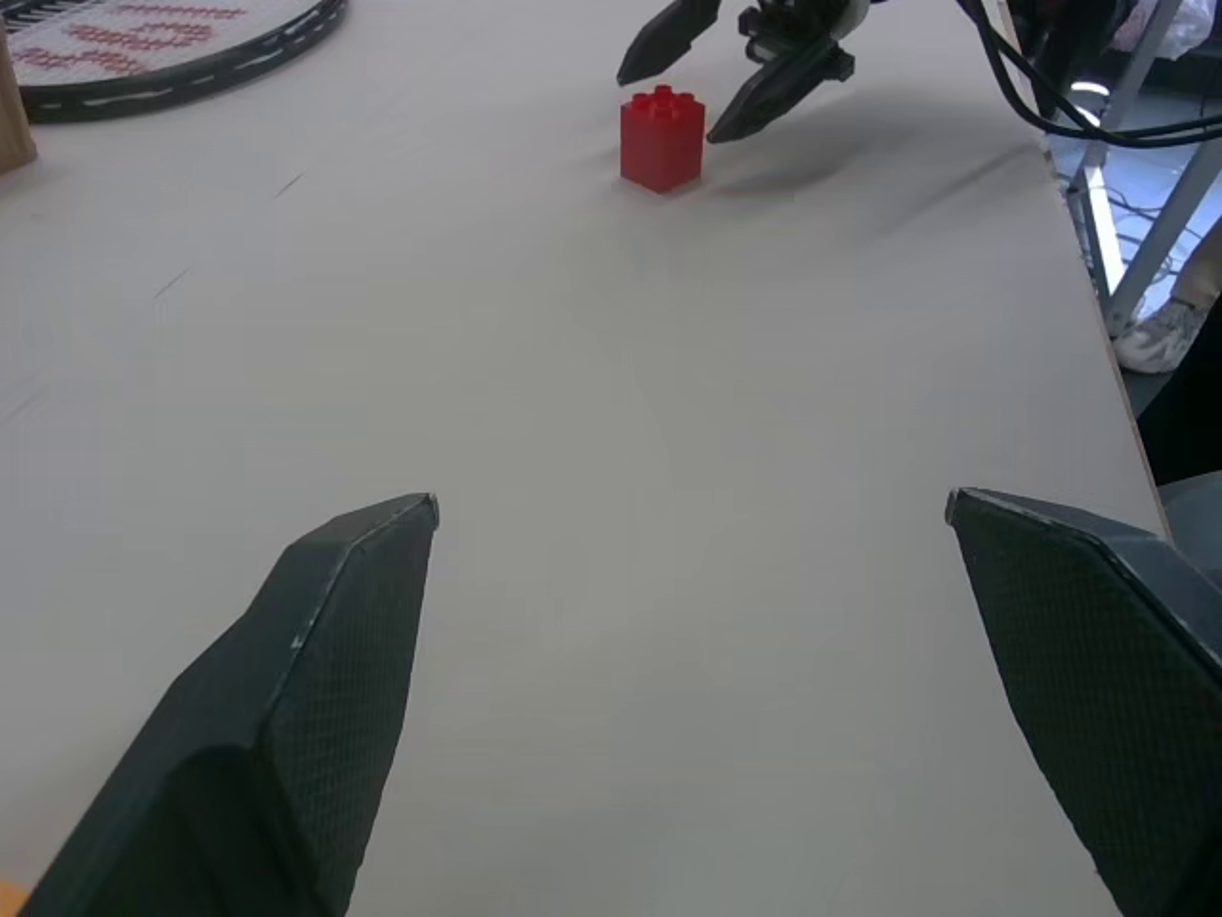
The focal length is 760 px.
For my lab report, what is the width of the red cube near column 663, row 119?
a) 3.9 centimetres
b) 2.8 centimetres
a
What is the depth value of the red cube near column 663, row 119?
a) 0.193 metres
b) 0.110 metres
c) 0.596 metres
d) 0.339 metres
d
